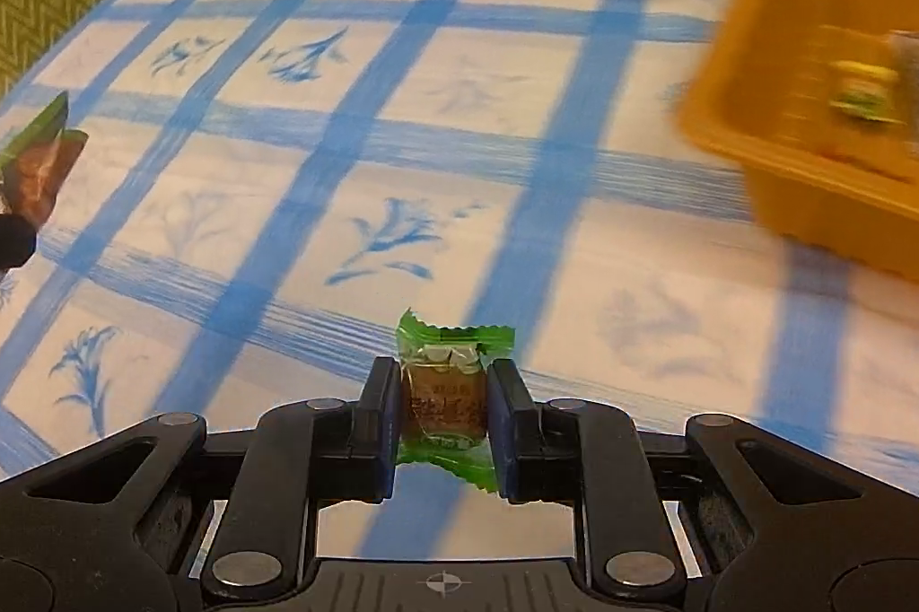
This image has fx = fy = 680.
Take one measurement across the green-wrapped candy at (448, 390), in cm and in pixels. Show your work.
Physical size: about 3.0 cm
Endpoints: (440, 466), (455, 327)
Size in the image = sqrt((455 - 440)^2 + (466 - 327)^2) = 140 px
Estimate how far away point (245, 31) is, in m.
0.449
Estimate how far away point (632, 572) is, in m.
0.057
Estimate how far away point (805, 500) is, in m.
0.070
